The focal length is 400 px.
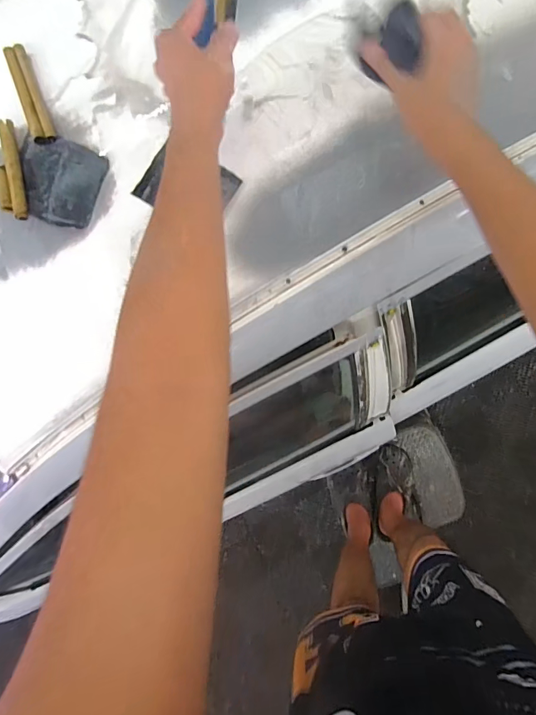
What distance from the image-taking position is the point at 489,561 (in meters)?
1.74

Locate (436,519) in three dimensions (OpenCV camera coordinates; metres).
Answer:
(0.635, 0.585, 1.501)

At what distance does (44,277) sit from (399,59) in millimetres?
523

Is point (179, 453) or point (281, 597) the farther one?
point (281, 597)

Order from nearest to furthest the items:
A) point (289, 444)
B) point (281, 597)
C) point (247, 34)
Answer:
point (247, 34) < point (289, 444) < point (281, 597)

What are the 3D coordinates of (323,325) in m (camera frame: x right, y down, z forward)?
(0.079, -0.048, 0.534)

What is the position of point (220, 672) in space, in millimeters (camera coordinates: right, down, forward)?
(-172, 1286, 1891)

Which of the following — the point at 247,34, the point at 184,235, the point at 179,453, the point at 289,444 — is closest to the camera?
the point at 179,453

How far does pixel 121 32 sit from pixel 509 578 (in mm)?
2203

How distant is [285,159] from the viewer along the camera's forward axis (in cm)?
47.5

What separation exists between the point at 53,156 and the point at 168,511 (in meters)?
0.53

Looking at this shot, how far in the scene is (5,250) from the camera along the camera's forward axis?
22.67 inches

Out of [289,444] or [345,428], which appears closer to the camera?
[345,428]

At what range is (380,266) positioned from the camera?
0.49 metres

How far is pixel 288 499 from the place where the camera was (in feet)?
6.00

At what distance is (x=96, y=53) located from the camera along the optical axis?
51.1 centimetres

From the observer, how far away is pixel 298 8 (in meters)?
0.45

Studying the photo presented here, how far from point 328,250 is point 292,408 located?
63.5 centimetres

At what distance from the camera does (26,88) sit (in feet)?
1.73

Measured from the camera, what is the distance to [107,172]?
0.52 metres

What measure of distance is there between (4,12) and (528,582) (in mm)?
2299

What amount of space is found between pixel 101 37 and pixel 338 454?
2.906ft

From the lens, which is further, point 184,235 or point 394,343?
point 394,343
